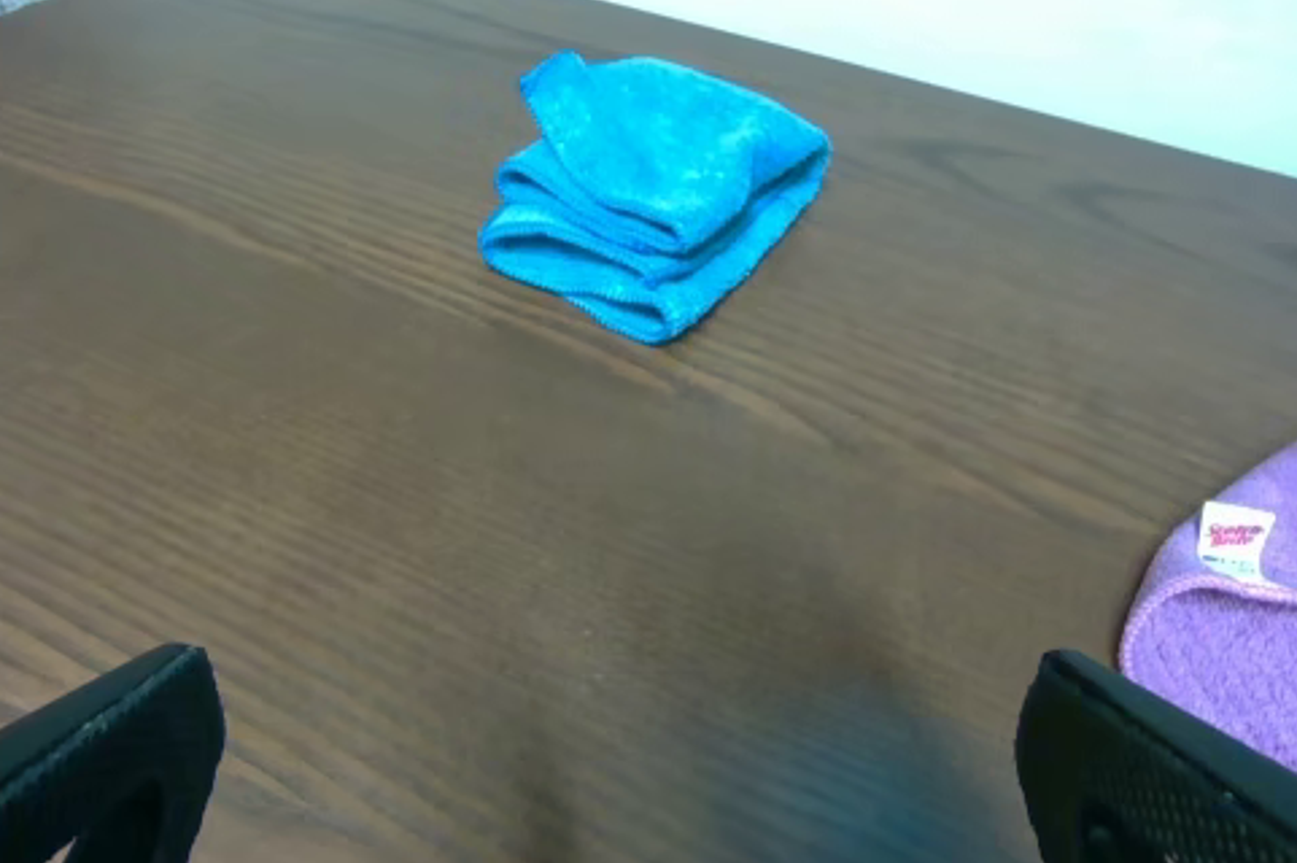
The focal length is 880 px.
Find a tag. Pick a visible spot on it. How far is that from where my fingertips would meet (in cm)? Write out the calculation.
Where the fingertips would meet: at (604, 695), depth ≈ 9.5 cm
Tag: at (1233, 527), depth ≈ 30.0 cm
Forward = object depth - fingertip depth = 30.0 - 9.5 = 20.5 cm
Right of the fingertips ≈ 21.6 cm
Down from the fingertips ≈ 1.5 cm
Total distance = sqrt(forward^2 + right^2 + down^2) = sqrt(20.5^2 + 21.6^2 + 1.5^2) = 29.8 cm
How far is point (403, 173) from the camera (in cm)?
43.0
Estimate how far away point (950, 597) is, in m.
0.279
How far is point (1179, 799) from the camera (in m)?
0.069
